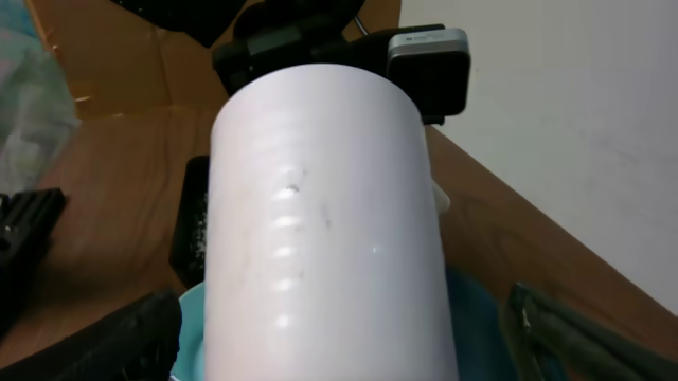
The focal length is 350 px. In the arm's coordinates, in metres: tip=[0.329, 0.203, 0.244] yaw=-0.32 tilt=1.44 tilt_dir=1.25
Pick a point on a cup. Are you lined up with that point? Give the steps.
Cup: pixel (329, 221)
Where the gripper would land if it went straight down: (335, 315)
Gap right in the picture: about -0.002 m
Gap up in the picture: about 0.000 m
Picture right, in the arm's axes = (cos(yaw), sin(yaw)) = (cos(-0.32), sin(-0.32)) = (0.949, -0.315)
Picture up, in the arm's axes = (-sin(yaw), cos(yaw)) = (0.315, 0.949)
Move = gap right * picture right + gap up * picture up = -0.002 * (0.949, -0.315) + 0.000 * (0.315, 0.949) = (-0.002, 0.001) m
New position = tip + move = (0.329, 0.203) + (-0.002, 0.001) = (0.327, 0.204) m
Distance to move = sqrt((-0.002)^2 + 0.001^2) = 0.002 m
Lined up (within 0.02 m)? 0.002 < 0.02, so yes
